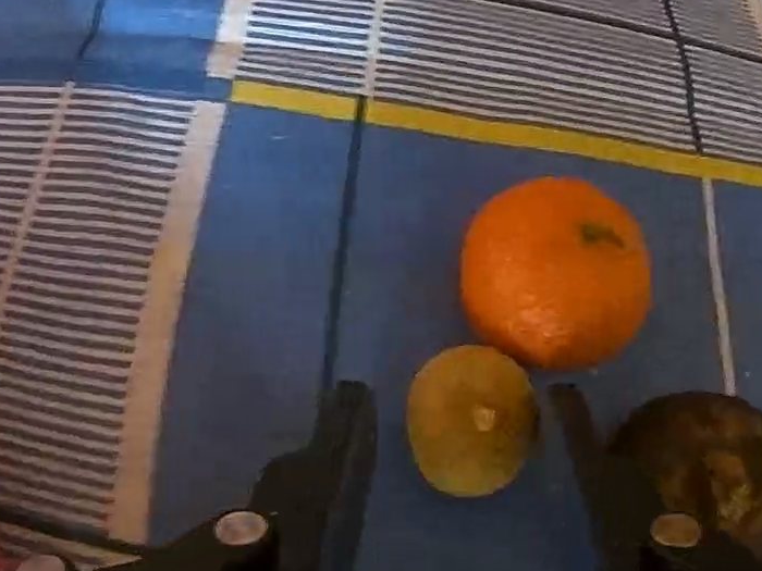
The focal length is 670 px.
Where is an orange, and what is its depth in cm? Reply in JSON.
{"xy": [553, 273], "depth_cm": 12.3}
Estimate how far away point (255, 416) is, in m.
0.129
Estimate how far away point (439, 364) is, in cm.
12.2
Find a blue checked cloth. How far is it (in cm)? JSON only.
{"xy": [566, 34], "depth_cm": 19.4}
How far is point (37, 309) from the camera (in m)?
0.128
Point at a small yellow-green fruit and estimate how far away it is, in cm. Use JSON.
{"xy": [471, 436], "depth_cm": 11.0}
